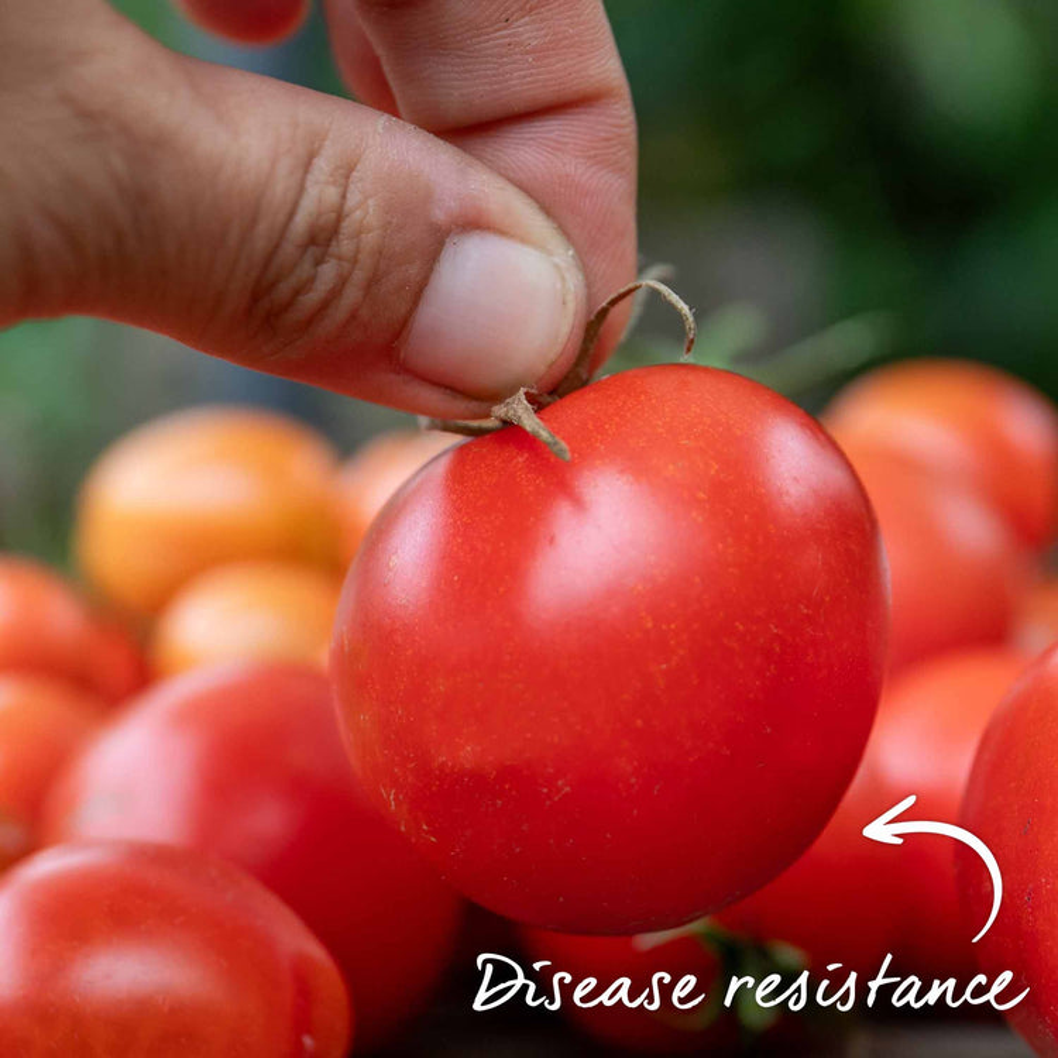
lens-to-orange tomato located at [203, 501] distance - 34.5 cm.
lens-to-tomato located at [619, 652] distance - 17.1 cm.
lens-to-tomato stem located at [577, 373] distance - 19.9 cm.
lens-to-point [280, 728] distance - 22.9 cm.
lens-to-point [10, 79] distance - 17.1 cm.
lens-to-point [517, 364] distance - 19.5 cm.
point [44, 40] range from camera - 17.2 cm.
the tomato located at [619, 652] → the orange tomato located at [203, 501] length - 18.4 cm.
